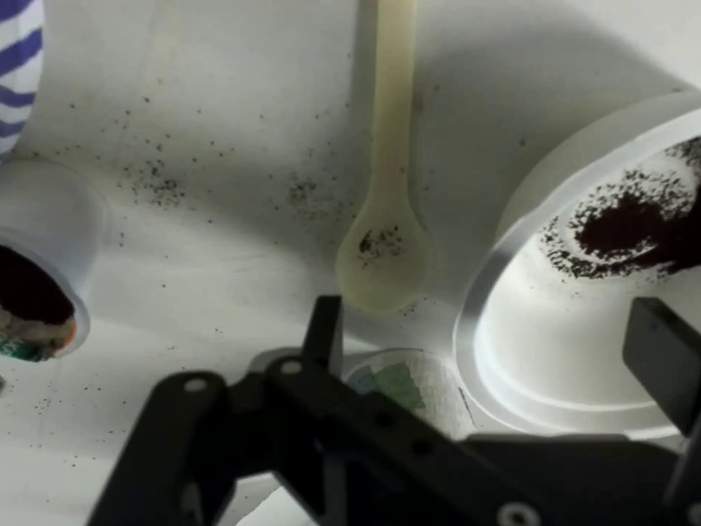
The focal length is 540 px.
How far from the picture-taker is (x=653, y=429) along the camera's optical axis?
0.683 ft

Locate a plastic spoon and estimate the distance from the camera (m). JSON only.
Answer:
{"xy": [385, 240], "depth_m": 0.203}

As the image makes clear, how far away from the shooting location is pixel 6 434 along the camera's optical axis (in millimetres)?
285

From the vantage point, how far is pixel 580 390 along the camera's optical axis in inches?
8.49

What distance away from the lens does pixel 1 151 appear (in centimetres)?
13.6

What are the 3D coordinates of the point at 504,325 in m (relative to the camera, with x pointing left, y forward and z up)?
(-0.062, 0.214, -0.025)

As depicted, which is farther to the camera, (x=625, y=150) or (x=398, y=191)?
(x=398, y=191)

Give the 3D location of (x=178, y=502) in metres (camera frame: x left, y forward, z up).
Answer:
(0.025, 0.080, -0.035)

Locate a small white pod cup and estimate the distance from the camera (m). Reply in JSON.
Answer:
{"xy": [49, 205], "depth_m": 0.163}

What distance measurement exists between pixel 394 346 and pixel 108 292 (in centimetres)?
12.4

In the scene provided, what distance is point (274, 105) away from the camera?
0.168 metres

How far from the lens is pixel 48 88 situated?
0.164 m

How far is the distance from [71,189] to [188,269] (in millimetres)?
52

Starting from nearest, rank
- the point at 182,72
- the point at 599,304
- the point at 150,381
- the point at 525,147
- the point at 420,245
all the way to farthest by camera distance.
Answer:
the point at 182,72, the point at 525,147, the point at 420,245, the point at 599,304, the point at 150,381

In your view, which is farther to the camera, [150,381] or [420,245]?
[150,381]

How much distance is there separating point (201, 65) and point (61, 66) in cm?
3.9

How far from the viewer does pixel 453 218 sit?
202 mm

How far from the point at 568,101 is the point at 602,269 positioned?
8.4 cm

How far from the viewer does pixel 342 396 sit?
103 mm
